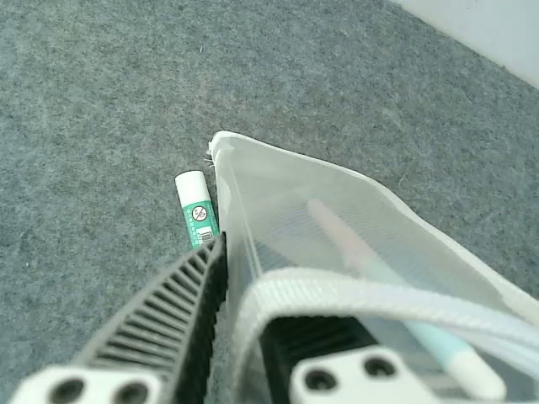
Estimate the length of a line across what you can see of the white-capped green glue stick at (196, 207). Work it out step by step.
True size ≈ 2.1 cm
Edge pixels: (182, 211), (211, 204)
Size in the image = sqrt((211 - 182)^2 + (211 - 204)^2) = 30 px
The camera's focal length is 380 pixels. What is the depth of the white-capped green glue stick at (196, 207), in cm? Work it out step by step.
Depth = focal length * true size / size in the image = 380 * 2.1 / 30 = 26.6 cm
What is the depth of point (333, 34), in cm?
39.5
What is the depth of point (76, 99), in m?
0.295
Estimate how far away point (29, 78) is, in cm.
29.3
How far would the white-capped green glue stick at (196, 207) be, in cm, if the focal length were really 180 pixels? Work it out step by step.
Depth = focal length * true size / size in the image = 180 * 2.1 / 30 = 12.6 cm
